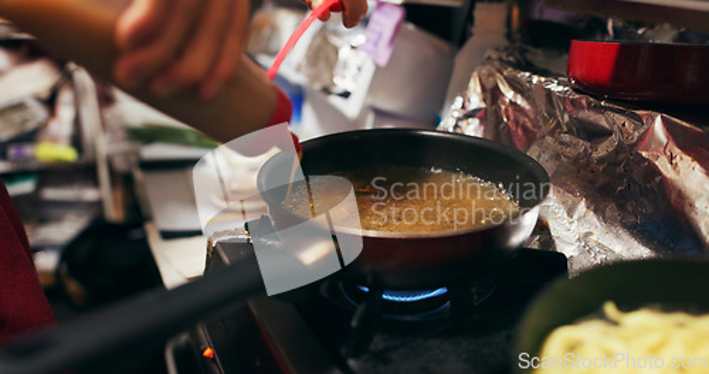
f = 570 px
[request] What would the gas burner at (402,302) measure tip to tip? Use mm. Digits only.
[reply] 89
[request] I want the one farther from the camera, the gas burner at (402,302) or the sauce in pan.
[reply] sauce in pan
[request] Please tell me how long the sauce in pan is. Use mm. Digits only.
[reply] 229
